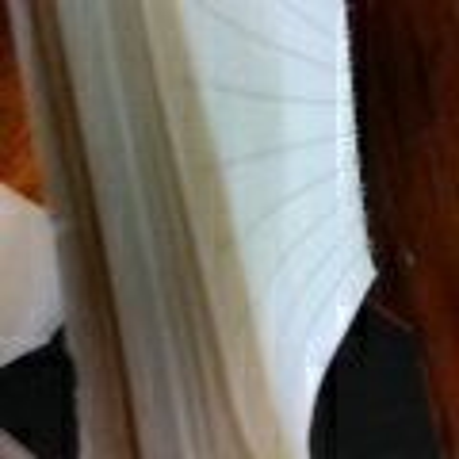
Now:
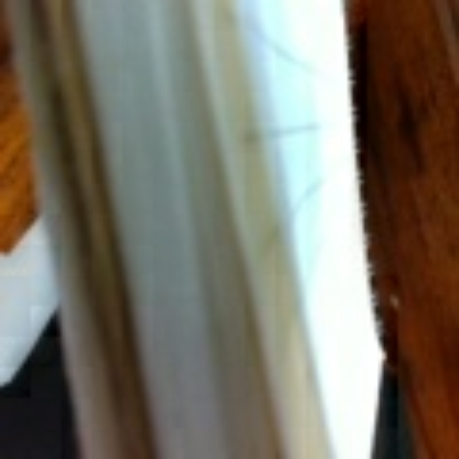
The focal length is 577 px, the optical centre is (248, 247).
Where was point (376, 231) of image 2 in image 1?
[393, 190]
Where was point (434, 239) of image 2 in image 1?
[442, 186]
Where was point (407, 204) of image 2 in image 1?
[419, 156]
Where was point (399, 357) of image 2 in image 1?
[413, 315]
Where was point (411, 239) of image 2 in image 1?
[422, 191]
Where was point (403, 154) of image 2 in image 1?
[416, 106]
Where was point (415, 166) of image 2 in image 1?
[426, 116]
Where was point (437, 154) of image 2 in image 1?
[445, 99]
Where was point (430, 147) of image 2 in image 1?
[438, 93]
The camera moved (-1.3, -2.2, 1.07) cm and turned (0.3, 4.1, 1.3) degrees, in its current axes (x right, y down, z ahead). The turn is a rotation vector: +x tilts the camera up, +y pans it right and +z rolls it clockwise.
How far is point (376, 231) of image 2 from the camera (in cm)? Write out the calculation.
Same point in image 1: (393, 190)
Lens distortion: small
With the camera's turn undone = (393, 190) rotated by (-0.3, -4.1, -1.3) degrees = (348, 191)
Shift in y = 191 - 231 = -40 px
Pixels from centre = 191 - 247 = -56 px
Depth = (focal length * move down - pixels from centre * move ahead) / shift = (577 * (-2.2) - (-56) * 1.07) / (-40) = (-1269.4 - (-59.92)) / (-40) = -1209.48 / (-40) = 30.2 cm
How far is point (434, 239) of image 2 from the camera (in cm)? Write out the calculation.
Same point in image 1: (442, 186)
Lens distortion: small
With the camera's turn undone = (442, 186) rotated by (-0.3, -4.1, -1.3) degrees = (396, 186)
Shift in y = 186 - 239 = -53 px
Pixels from centre = 186 - 247 = -61 px
Depth = (focal length * move down - pixels from centre * move ahead) / shift = (577 * (-2.2) - (-61) * 1.07) / (-53) = (-1269.4 - (-65.27)) / (-53) = -1204.13 / (-53) = 22.7 cm
